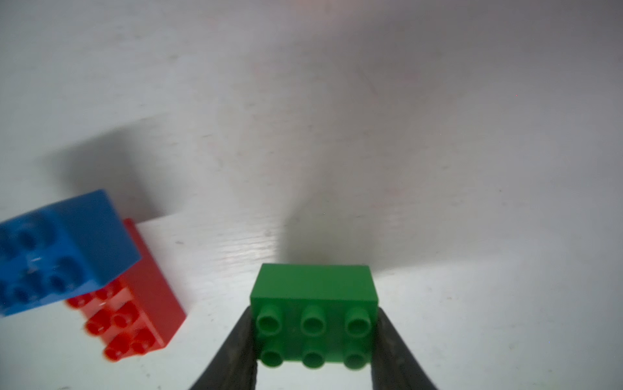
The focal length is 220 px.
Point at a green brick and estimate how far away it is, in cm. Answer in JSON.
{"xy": [314, 305], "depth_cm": 7.4}
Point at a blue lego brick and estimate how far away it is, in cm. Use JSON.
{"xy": [68, 247], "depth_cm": 7.4}
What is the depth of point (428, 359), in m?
0.132
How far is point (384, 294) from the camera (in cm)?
12.0
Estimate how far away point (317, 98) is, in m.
0.091
